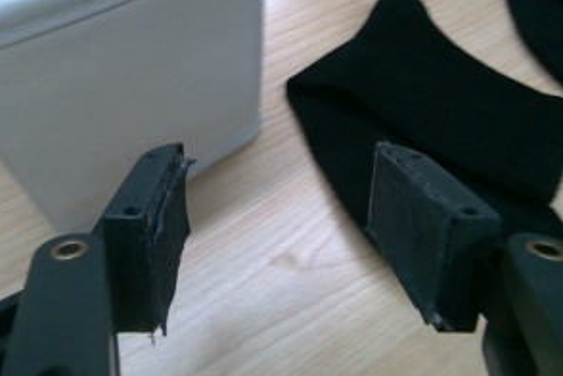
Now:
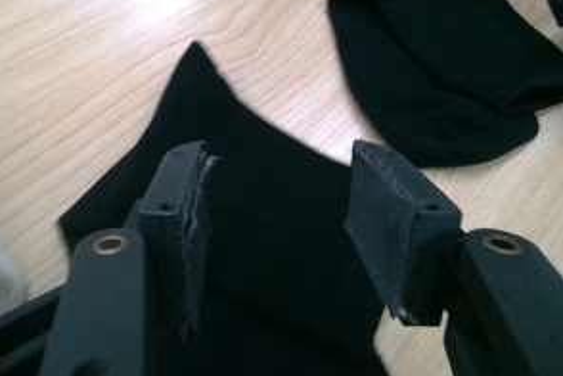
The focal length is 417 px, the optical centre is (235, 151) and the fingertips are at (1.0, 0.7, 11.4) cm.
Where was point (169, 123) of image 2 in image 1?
[377, 29]
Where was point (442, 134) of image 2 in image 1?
out of view
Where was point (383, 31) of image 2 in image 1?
out of view
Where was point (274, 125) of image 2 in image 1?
[462, 48]
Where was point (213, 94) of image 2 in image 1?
[413, 18]
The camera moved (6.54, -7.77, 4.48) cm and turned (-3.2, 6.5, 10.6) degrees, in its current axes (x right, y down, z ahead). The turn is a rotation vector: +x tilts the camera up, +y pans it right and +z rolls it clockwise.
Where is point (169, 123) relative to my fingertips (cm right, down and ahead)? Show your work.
Match in image 1: (377, 29)
Lens distortion: small
With the camera's turn undone = (377, 29) rotated by (3.2, -6.5, -10.6) degrees = (302, -12)
Disparity in y = -12 − 123 = -135 px
Pixels from centre = -12 − 151 = -163 px
Depth = (focal length × move down − pixels from centre × move ahead) ÷ disparity = (417 × (-7.77) − (-163) × 4.48) ÷ (-135) = (-3240.09 − (-730.24)) ÷ (-135) = -2509.85 ÷ (-135) = 18.6 cm
Right of the camera = (x − centre x) × depth ÷ focal length = (169 − 235) × 18.6 ÷ 417 = -2.9 cm
Down from the camera = (y − centre y) × depth ÷ focal length = (123 − 151) × 18.6 ÷ 417 = -1.2 cm
From the fingertips = (right, down, depth) − fingertips = (-2.9, -1.2, 18.6) − (1.0, 0.7, 11.4) = (-3.9, -1.9, 7.2) cm
If I closed now, would that point be between the fingertips? no
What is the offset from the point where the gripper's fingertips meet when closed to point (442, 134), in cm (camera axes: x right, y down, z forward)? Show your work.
Match in image 1: out of view, so can't triangulate
Depth by eye ≈ 18.8 cm
Right of the camera = (x − centre x) × depth ÷ focal length = (442 − 235) × 18.8 ÷ 417 = 9.3 cm
Down from the camera = (y − centre y) × depth ÷ focal length = (134 − 151) × 18.8 ÷ 417 = -0.8 cm
From the fingertips = (right, down, depth) − fingertips = (9.3, -0.8, 18.8) − (1.0, 0.7, 11.4) = (8.3, -1.5, 7.4) cm
If I closed now, would that point be between the fingertips? no
